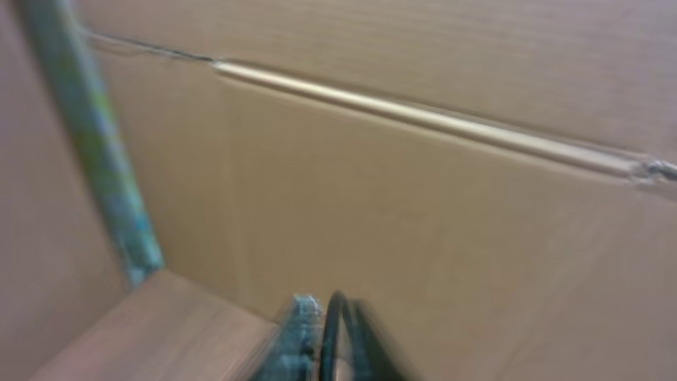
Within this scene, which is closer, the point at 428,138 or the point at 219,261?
the point at 428,138

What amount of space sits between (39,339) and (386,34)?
635mm

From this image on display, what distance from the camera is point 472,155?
0.953 ft

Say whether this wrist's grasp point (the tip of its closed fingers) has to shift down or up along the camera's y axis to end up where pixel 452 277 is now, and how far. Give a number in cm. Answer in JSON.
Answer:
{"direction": "down", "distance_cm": 6.3}

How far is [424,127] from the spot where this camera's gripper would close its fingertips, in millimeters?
233

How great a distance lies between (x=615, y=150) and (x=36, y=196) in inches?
24.64

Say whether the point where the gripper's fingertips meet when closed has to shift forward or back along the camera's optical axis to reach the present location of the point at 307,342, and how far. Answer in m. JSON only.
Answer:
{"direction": "back", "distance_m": 0.026}

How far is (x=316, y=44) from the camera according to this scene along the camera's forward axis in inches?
11.77

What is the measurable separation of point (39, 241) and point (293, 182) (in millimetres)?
369

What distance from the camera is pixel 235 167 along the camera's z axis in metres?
0.433

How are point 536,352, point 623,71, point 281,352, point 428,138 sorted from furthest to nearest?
point 536,352, point 428,138, point 623,71, point 281,352

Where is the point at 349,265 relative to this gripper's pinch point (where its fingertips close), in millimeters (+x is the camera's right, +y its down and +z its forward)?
(18, 62, 343)

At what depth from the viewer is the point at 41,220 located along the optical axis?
1.506 feet

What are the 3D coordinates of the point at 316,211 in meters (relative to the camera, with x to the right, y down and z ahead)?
(-0.022, 0.027, 0.411)

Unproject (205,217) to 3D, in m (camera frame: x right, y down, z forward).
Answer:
(-0.198, 0.044, 0.524)

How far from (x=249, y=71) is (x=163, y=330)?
0.483 m

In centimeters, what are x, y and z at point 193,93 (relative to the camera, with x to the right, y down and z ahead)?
(-16.6, -11.1, 39.8)

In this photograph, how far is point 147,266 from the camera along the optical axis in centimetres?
66.4

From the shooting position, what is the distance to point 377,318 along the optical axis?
0.474m

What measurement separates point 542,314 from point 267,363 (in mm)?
381

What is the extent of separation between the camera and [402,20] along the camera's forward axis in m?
0.259

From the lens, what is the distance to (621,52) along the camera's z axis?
213mm

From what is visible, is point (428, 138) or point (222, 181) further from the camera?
point (222, 181)

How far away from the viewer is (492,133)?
0.273 m

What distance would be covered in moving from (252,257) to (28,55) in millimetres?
370

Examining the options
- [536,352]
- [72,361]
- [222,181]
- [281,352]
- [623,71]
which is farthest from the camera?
[72,361]

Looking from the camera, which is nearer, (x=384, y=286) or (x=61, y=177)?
(x=384, y=286)
